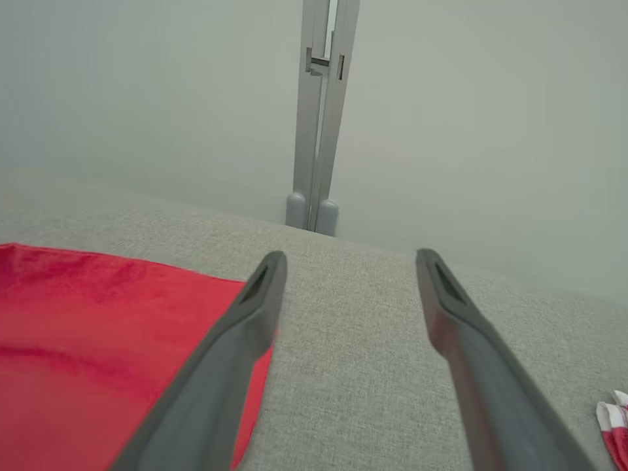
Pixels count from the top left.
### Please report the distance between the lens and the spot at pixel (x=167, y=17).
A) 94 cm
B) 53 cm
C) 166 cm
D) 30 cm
B) 53 cm

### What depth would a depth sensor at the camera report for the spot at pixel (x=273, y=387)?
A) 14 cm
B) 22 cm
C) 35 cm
B) 22 cm

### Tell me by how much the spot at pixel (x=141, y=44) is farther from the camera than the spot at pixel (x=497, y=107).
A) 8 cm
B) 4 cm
A) 8 cm

